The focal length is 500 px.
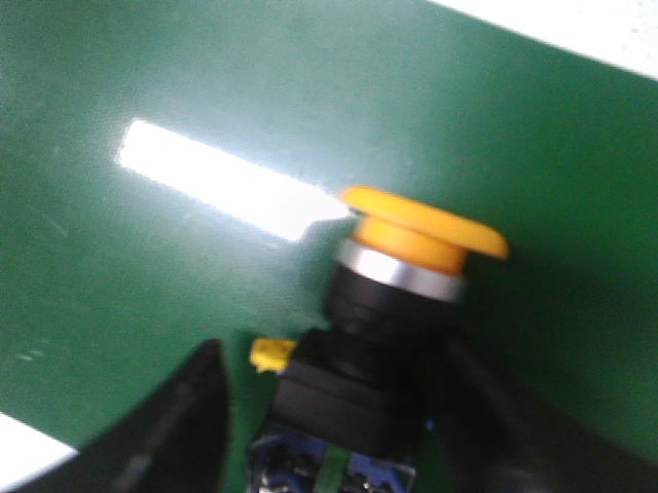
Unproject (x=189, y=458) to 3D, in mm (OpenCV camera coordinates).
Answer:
(-23, 38, 87)

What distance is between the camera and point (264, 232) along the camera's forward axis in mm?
141

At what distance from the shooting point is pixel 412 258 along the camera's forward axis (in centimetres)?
10.7

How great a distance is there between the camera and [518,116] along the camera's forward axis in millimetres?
135

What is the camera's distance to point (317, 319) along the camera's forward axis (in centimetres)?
13.9

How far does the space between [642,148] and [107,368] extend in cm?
15.6

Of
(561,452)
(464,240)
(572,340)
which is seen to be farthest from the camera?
(572,340)

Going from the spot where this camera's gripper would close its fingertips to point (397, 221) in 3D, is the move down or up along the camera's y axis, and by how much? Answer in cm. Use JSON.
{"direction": "up", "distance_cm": 3.5}

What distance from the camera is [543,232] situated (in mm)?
134

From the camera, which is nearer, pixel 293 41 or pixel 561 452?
pixel 561 452

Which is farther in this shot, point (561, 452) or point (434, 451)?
point (434, 451)

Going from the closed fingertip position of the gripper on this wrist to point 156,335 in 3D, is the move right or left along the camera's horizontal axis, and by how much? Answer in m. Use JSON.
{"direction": "left", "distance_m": 0.051}

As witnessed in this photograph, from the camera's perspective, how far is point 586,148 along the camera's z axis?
133 millimetres

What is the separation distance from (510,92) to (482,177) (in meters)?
0.023

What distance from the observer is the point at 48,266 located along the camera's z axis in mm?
147

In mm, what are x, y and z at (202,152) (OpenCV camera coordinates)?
(-35, -23, 143)

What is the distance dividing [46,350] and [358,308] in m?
0.097

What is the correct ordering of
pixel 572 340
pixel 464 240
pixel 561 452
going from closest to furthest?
1. pixel 561 452
2. pixel 464 240
3. pixel 572 340

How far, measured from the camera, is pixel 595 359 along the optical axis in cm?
13.2

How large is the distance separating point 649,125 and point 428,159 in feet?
0.185

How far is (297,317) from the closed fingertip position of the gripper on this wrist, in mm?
27

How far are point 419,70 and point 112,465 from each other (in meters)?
0.116

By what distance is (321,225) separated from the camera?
0.458 ft

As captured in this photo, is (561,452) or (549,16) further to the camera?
(549,16)

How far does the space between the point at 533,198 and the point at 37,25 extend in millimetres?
149

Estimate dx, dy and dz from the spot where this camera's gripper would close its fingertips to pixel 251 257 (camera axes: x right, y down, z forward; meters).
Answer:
(-0.024, -0.026, 0.025)

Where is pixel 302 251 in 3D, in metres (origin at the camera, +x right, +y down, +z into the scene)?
(-0.006, 0.005, 0.140)
